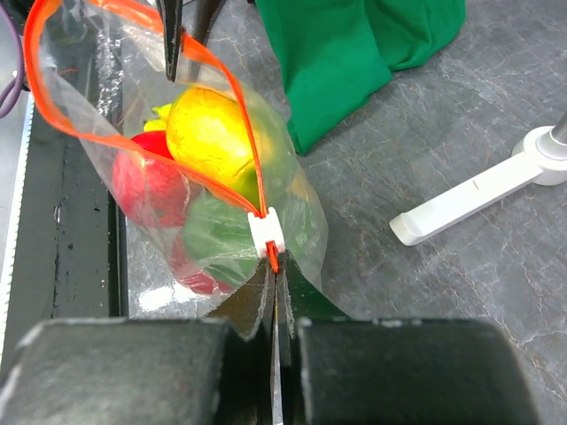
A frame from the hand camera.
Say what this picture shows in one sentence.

A gripper is pinching the closure of a see-through bag filled with red, yellow and green items above a grey marbled surface.

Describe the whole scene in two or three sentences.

A dark gripper holds a clear bag with orange edging by its white slider, and colourful rounded items that look like fruit are inside. The bag is over a grey marbled surface, with a green cloth and a white tube-shaped stand part nearby. Another dark gripper tip reaches the bag's edge near the top.

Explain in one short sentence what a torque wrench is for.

It tightens a nut or bolt to a set amount of turning force.

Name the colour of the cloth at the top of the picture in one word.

Green

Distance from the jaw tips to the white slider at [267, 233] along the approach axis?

Along the tool axis, the white slider at [267, 233] sits beyond the tool tip by 1.0 cm.

